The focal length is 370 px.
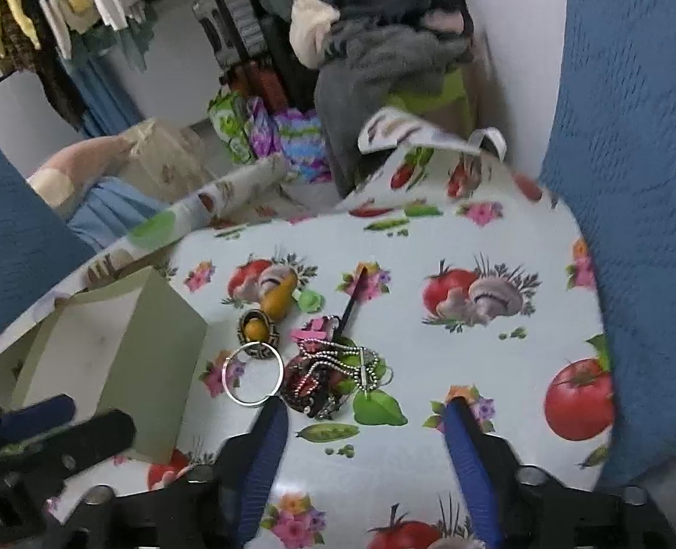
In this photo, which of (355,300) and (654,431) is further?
(355,300)

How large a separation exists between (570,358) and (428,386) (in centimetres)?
12.6

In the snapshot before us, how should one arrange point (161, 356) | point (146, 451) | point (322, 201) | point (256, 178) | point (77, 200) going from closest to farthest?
point (146, 451), point (161, 356), point (77, 200), point (256, 178), point (322, 201)

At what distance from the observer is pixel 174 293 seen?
37.3 centimetres

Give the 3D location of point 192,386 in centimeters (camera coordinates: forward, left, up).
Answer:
(36.5, 16.1, -11.9)

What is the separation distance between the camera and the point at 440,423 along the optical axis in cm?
27.3

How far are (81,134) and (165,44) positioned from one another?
85.6 centimetres

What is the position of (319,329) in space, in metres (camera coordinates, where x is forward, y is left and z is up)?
(0.358, 0.018, -0.054)

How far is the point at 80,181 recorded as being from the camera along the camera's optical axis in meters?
0.57

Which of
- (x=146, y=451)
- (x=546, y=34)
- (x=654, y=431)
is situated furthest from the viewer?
(x=546, y=34)

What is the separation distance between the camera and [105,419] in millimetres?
123

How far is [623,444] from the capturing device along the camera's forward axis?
198 mm

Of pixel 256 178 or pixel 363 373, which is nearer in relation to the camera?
pixel 363 373

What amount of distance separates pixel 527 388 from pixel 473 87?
89.6 centimetres

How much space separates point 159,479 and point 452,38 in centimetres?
91.7

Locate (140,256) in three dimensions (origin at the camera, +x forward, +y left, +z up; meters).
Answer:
(0.504, 0.303, 0.033)

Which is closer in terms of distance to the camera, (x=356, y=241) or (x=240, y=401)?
(x=240, y=401)

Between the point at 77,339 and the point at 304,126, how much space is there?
1207 mm

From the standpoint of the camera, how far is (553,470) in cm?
20.4

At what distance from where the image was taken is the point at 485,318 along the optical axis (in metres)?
0.33

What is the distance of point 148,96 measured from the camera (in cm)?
212.3

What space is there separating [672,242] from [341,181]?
93.5cm

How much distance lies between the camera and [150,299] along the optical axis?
0.33 m
